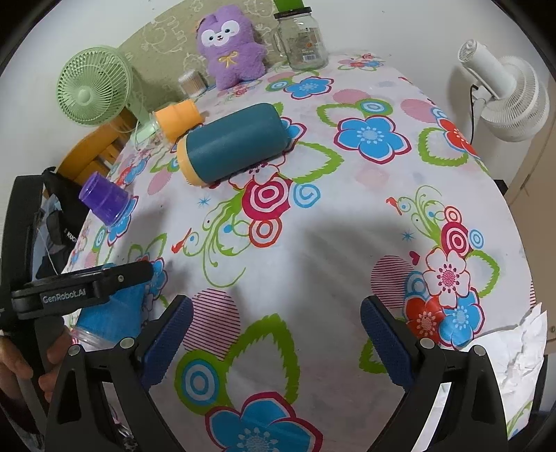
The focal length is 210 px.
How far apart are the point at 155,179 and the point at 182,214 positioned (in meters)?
0.126

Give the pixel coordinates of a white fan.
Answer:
[504,94]

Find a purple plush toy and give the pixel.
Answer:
[229, 45]

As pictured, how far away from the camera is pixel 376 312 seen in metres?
0.091

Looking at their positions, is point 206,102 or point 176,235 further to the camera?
point 206,102

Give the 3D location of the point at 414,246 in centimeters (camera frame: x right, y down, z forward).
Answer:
(9.9, 0.6, 13.1)

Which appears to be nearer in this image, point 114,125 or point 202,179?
point 202,179

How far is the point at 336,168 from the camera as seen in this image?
7.24 inches

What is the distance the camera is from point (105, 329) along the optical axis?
0.396 ft

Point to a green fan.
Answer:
(95, 90)

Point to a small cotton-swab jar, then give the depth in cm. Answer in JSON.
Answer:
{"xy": [193, 83], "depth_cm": 42.1}

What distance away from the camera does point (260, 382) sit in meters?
0.121

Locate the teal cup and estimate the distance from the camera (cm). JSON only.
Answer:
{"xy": [232, 142], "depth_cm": 18.5}

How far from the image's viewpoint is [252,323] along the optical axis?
14.3cm

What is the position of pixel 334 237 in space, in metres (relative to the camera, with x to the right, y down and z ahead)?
(0.043, 0.000, 0.154)

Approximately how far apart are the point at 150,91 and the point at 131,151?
22.0cm

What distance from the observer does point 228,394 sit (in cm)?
12.2

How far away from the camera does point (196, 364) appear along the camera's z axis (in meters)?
0.139

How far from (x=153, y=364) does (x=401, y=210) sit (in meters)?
0.181

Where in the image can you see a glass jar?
(305, 38)

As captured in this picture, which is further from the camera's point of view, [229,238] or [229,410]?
[229,238]

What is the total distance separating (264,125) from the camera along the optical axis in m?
0.180

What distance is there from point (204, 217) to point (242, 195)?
4.5 centimetres
